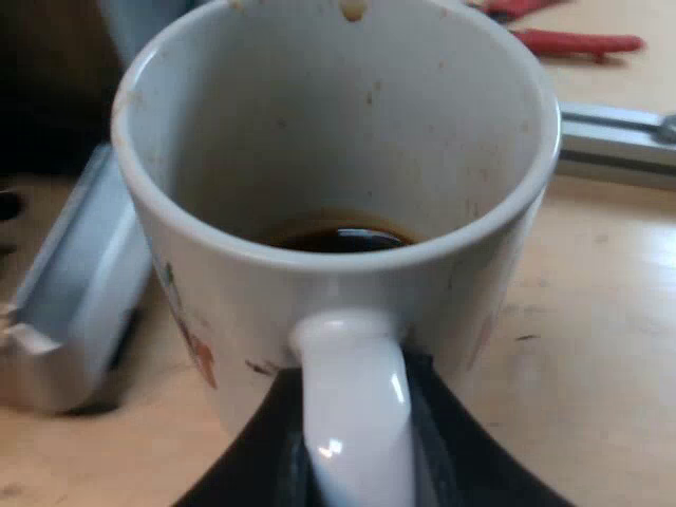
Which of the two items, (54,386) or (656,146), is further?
(656,146)

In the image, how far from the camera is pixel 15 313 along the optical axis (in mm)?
260

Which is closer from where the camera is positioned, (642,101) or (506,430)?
(506,430)

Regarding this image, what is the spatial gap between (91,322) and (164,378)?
0.157ft

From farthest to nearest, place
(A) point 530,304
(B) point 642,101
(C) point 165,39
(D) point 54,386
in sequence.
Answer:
(B) point 642,101, (A) point 530,304, (D) point 54,386, (C) point 165,39

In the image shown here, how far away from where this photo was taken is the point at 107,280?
0.959ft

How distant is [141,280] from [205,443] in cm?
9.1

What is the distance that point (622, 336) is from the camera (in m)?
0.328

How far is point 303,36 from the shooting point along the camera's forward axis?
0.467 ft

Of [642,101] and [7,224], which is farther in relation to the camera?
[642,101]

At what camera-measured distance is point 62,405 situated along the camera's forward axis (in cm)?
27.4

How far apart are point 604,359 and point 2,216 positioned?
0.961ft

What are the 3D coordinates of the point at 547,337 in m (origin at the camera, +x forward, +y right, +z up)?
(0.328, 0.101, -0.037)

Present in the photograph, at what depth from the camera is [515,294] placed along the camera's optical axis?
1.130ft

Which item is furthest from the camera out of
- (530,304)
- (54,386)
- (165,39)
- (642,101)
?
(642,101)

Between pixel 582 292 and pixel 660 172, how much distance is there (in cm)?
9.2

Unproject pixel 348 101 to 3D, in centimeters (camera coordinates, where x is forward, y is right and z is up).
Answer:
(15.7, 0.0, 4.0)

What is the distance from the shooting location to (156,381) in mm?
310

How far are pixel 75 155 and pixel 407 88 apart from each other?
0.224 meters

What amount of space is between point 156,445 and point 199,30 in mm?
213

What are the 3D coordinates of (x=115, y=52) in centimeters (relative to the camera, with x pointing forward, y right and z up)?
(29.1, -10.4, 9.5)

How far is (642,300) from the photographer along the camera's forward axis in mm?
342

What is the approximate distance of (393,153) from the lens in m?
0.167
